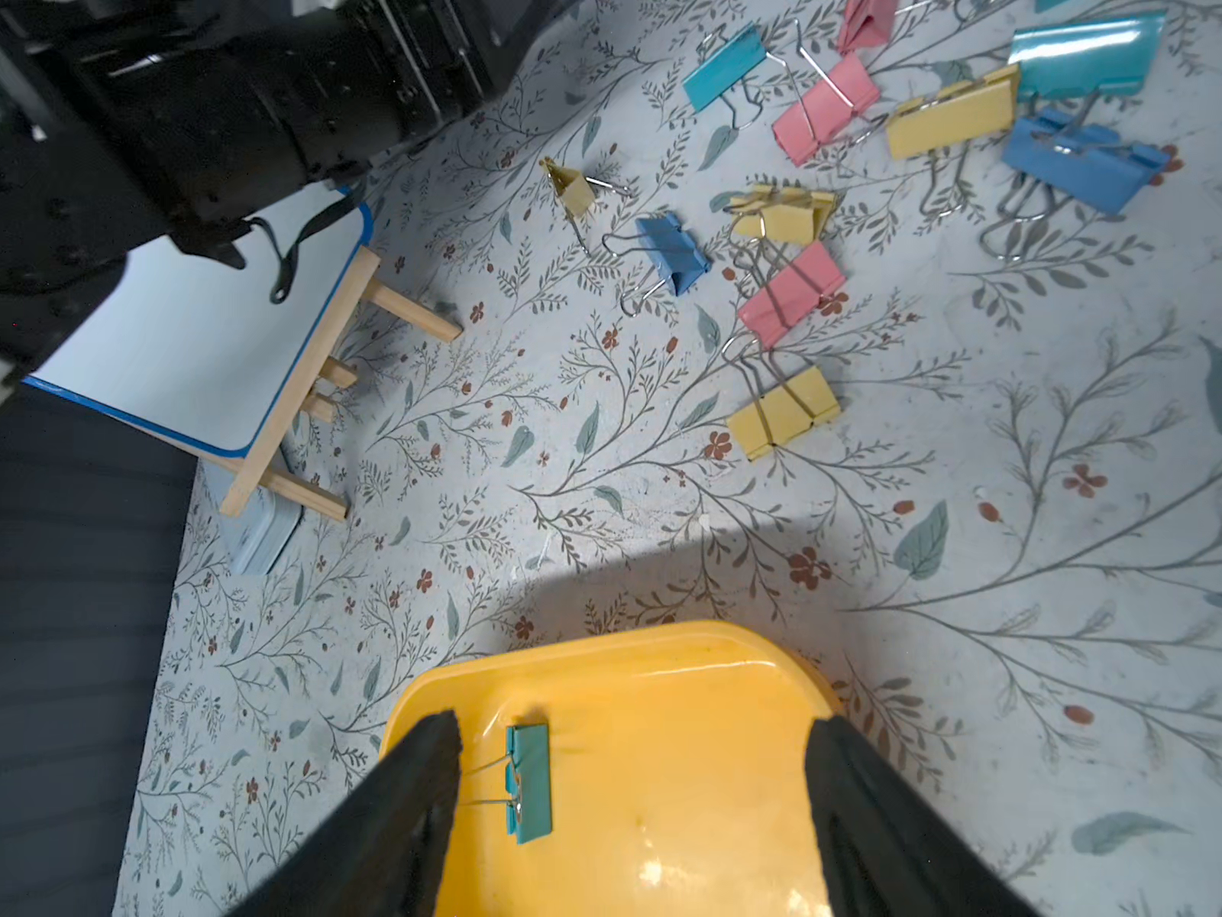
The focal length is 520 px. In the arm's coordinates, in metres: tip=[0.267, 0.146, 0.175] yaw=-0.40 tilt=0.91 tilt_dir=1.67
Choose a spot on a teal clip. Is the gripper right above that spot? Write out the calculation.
Teal clip: at (1080, 59)
Spot straight below the gripper: (793, 689)
Offset right in the picture ~ 0.128 m
Offset up in the picture ~ 0.236 m
Picture right, in the arm's axes = (cos(yaw), sin(yaw)) = (cos(-0.40), sin(-0.40)) = (0.921, -0.389)
Picture up, in the arm's axes = (-sin(yaw), cos(yaw)) = (0.389, 0.921)
Move = offset right * picture right + offset up * picture up = 0.128 * (0.921, -0.389) + 0.236 * (0.389, 0.921) = (0.210, 0.168) m
Target = tip + move = (0.267, 0.146) + (0.210, 0.168) = (0.477, 0.314) m
Distance to move = sqrt(0.210**2 + 0.168**2) = 0.269 m
Lined up (within 0.02 m)? 0.269 >= 0.02, so no
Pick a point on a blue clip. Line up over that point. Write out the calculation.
Blue clip: at (1084, 160)
Spot straight below the gripper: (793, 689)
Offset right in the picture ~ 0.119 m
Offset up in the picture ~ 0.185 m
Picture right, in the arm's axes = (cos(yaw), sin(yaw)) = (cos(-0.40), sin(-0.40)) = (0.921, -0.389)
Picture up, in the arm's axes = (-sin(yaw), cos(yaw)) = (0.389, 0.921)
Move = offset right * picture right + offset up * picture up = 0.119 * (0.921, -0.389) + 0.185 * (0.389, 0.921) = (0.182, 0.124) m
Target = tip + move = (0.267, 0.146) + (0.182, 0.124) = (0.449, 0.270) m
Distance to move = sqrt(0.182**2 + 0.124**2) = 0.220 m
Lined up before moving (within 0.02 m)? 0.220 >= 0.02, so no
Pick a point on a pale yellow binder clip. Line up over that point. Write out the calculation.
Pale yellow binder clip: at (784, 215)
Spot straight below the gripper: (793, 689)
Offset right in the picture ~ 0.001 m
Offset up in the picture ~ 0.212 m
Picture right, in the arm's axes = (cos(yaw), sin(yaw)) = (cos(-0.40), sin(-0.40)) = (0.921, -0.389)
Picture up, in the arm's axes = (-sin(yaw), cos(yaw)) = (0.389, 0.921)
Move = offset right * picture right + offset up * picture up = 0.001 * (0.921, -0.389) + 0.212 * (0.389, 0.921) = (0.083, 0.195) m
Target = tip + move = (0.267, 0.146) + (0.083, 0.195) = (0.350, 0.341) m
Distance to move = sqrt(0.083**2 + 0.195**2) = 0.212 m
Lined up before moving (within 0.02 m)? 0.212 >= 0.02, so no
